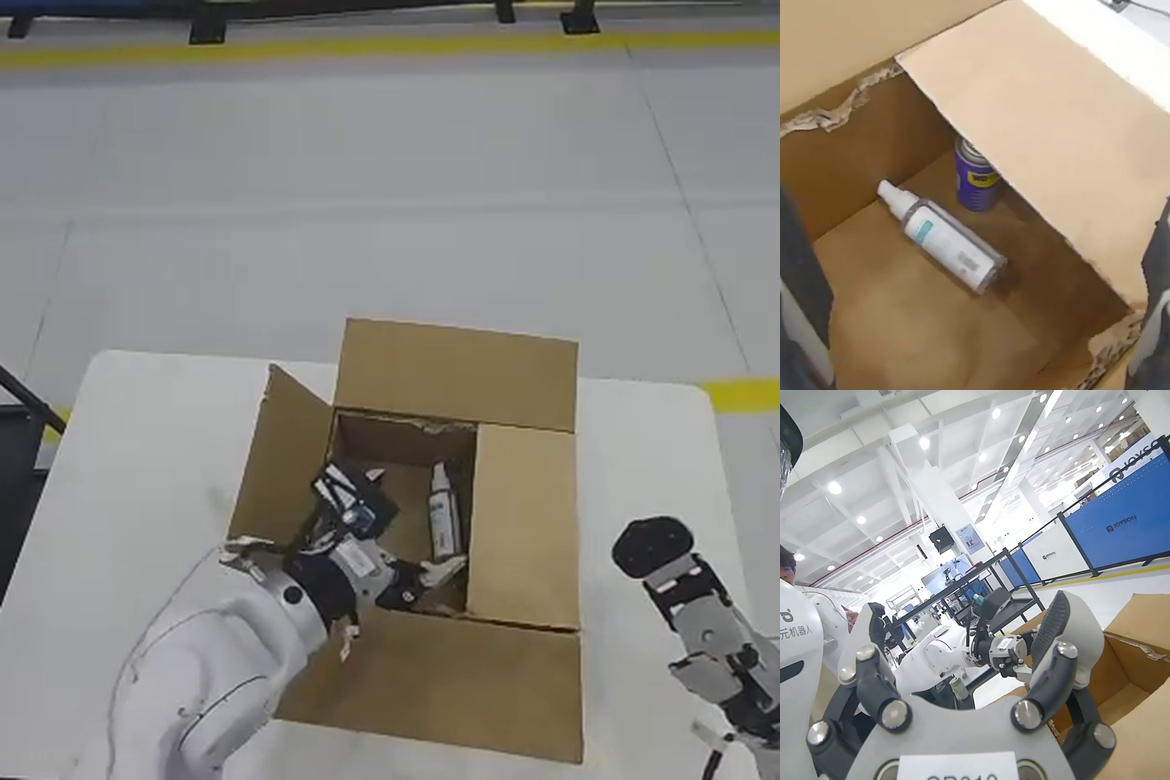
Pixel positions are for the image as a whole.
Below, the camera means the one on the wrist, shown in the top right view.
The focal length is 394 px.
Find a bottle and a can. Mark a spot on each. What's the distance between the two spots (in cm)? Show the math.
Bottle: pixel (941, 237), depth: about 33.9 cm
Can: pixel (976, 177), depth: about 32.5 cm
Offset across the image: about 6.0 cm
Depth offset = 33.9 - 32.5 = 1.4 cm
Distance = sqrt(offset across the image^2 + depth offset^2) = sqrt(6.0^2 + 1.4^2) = 6.2 cm
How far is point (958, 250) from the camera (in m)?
0.334
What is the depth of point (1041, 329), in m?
0.339
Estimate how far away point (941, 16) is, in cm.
29.8
